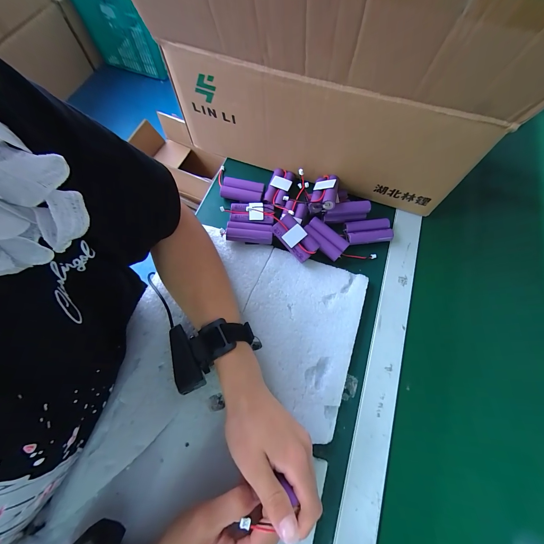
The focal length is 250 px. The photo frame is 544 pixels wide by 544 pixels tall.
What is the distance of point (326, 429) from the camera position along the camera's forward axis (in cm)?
28.2

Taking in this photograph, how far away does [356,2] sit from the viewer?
0.194 m

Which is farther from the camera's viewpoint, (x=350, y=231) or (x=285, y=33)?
(x=350, y=231)

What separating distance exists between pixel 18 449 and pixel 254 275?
26.0 centimetres

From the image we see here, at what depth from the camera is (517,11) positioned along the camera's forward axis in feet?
0.549

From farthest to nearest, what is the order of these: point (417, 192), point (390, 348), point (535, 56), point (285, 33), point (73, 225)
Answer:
point (417, 192) → point (390, 348) → point (285, 33) → point (535, 56) → point (73, 225)

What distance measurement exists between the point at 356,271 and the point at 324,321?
0.089 meters

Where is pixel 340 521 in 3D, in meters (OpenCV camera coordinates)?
(0.071, 0.258, 0.259)

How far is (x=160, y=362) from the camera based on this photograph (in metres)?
0.299

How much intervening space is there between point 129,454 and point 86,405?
66mm

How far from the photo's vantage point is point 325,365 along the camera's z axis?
309 millimetres

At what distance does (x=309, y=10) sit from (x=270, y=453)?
0.371 m

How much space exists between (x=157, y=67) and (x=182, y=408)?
188.1cm

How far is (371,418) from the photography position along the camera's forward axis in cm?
29.7

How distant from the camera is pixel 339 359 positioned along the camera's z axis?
311 mm

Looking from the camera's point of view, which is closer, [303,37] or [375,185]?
[303,37]

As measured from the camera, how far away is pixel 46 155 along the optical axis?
0.486 ft

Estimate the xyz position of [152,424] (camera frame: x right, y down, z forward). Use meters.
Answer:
(-0.127, 0.163, 0.268)

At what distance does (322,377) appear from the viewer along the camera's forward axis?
0.996 feet

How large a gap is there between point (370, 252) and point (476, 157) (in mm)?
160

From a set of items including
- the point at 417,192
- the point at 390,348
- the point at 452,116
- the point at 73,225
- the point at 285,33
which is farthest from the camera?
the point at 417,192

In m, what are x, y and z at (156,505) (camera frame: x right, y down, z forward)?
(-0.116, 0.237, 0.255)

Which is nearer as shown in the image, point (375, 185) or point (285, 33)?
point (285, 33)
